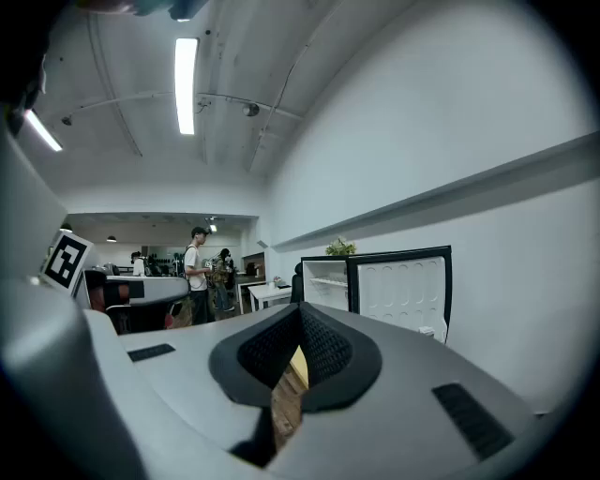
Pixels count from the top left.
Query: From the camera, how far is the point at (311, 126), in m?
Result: Roughly 1.446 m
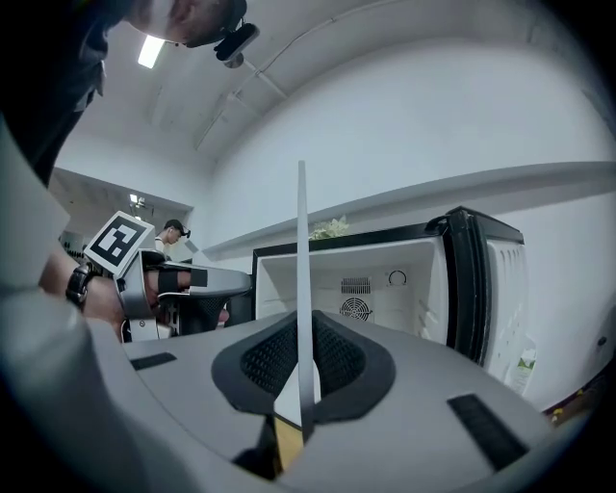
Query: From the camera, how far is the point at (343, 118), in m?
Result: Roughly 0.768 m
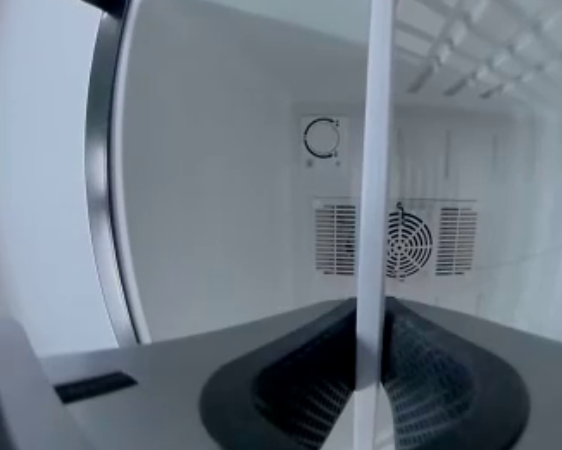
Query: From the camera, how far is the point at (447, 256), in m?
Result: Roughly 0.274 m
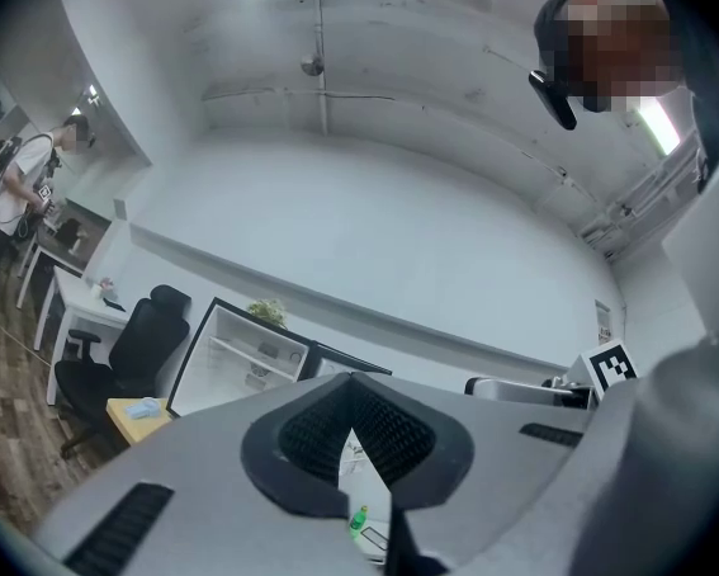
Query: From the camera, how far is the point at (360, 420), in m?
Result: Roughly 0.096 m
